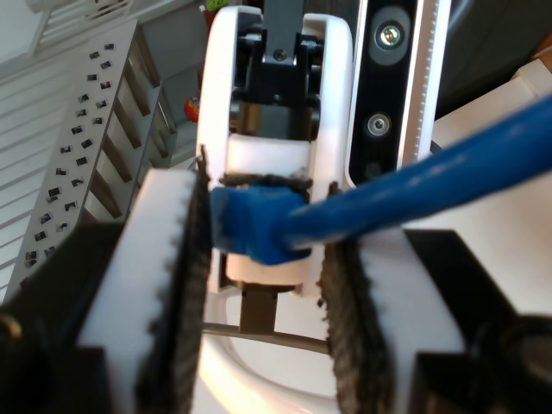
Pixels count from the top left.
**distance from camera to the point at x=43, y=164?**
around 3.33 metres

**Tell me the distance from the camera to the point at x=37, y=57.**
around 3.24 metres

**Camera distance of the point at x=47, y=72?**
around 3.27 metres

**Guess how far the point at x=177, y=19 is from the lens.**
around 3.47 metres

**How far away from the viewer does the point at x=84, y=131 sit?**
around 3.36 metres

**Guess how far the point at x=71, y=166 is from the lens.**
around 3.40 metres

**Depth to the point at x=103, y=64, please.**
around 3.31 metres

